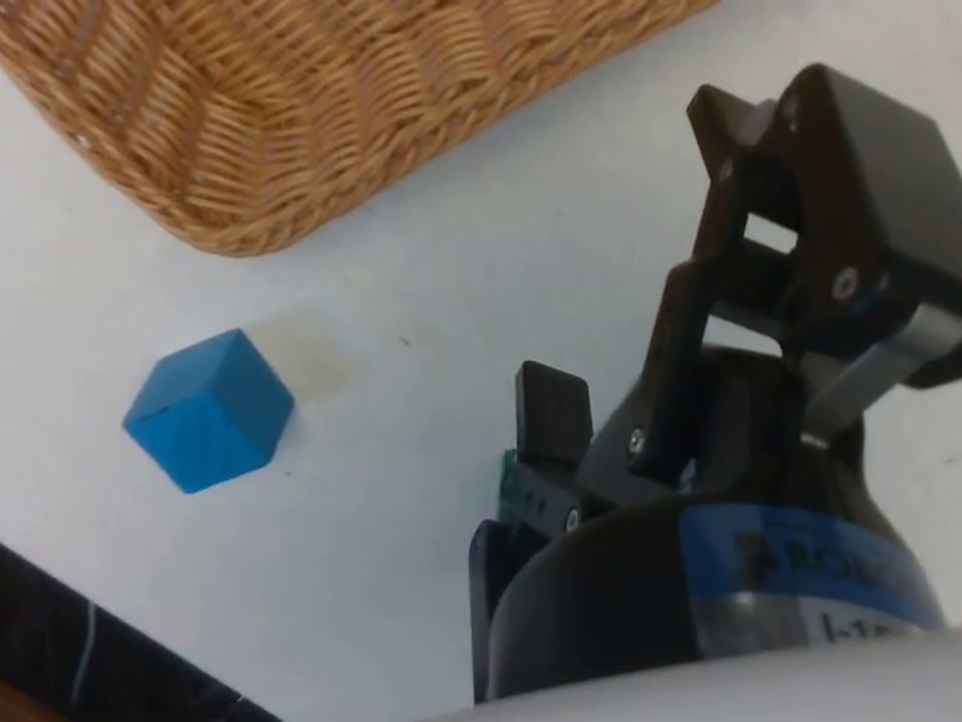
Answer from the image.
1. For someone behind the camera facing the same way, is the woven basket located at (248,119) on their left-hand side?
(a) yes
(b) no
(a) yes
2. Would you be wrong to say the woven basket located at (248,119) is in neither the centre nor the right of the picture?
(a) no
(b) yes
(a) no
